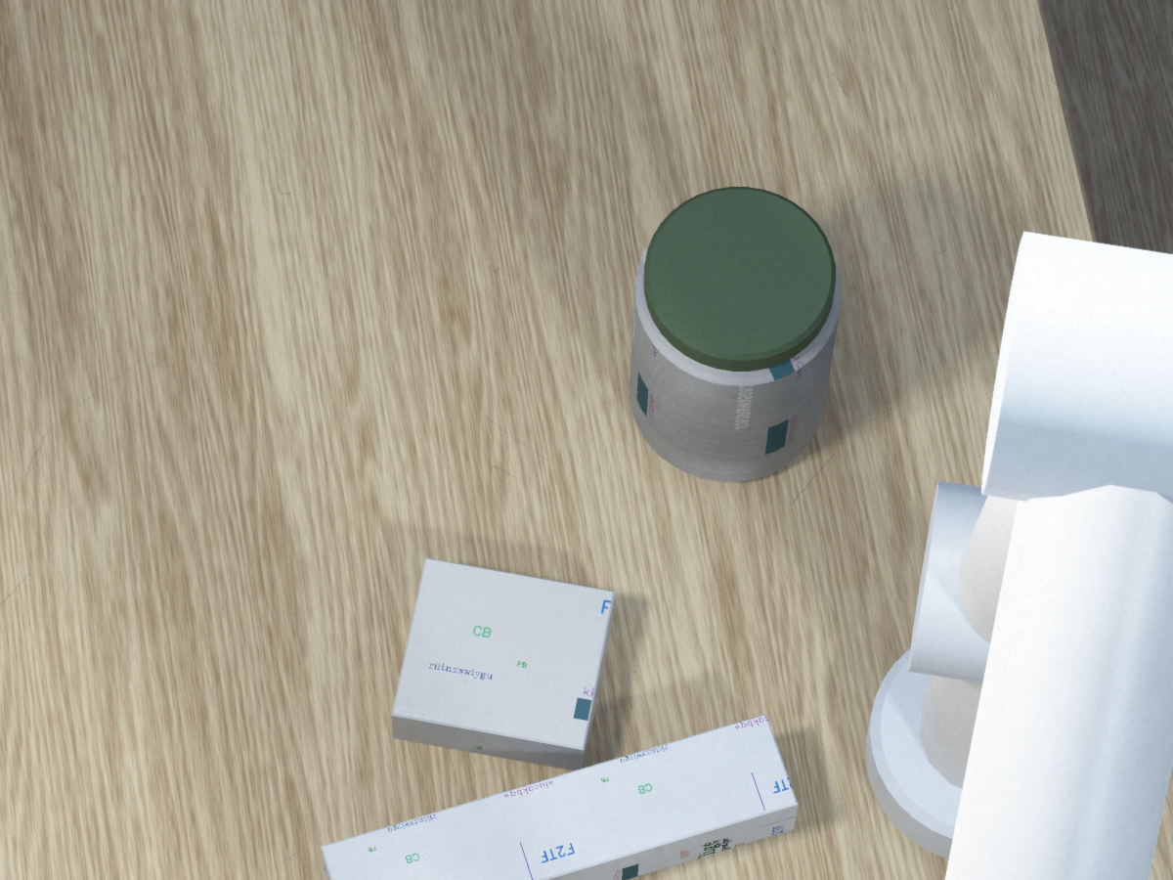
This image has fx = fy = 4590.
Prompt: Is the box @ <502, 664> or the point at <1032, 240> the nearer one?
Response: point at <1032, 240>

Prompt: what depth is the jar @ <733, 333> at
Answer in m. A rough figure will do.
Response: 1.9

Prompt: Depth reading at the point at <978, 687> (m)? A rough figure will do.
Response: 1.8

Prompt: How far does the camera sit from the point at <390, 177> (m)? A rough figure will do.
Response: 2.0

Prompt: Along the viewing direction, how far away is the point at <900, 458> (m)? A rough figure will do.
Response: 2.0

Prompt: Give me the range from the camera to the point at <977, 442>. Answer in m. A rough figure will do.
Response: 2.0

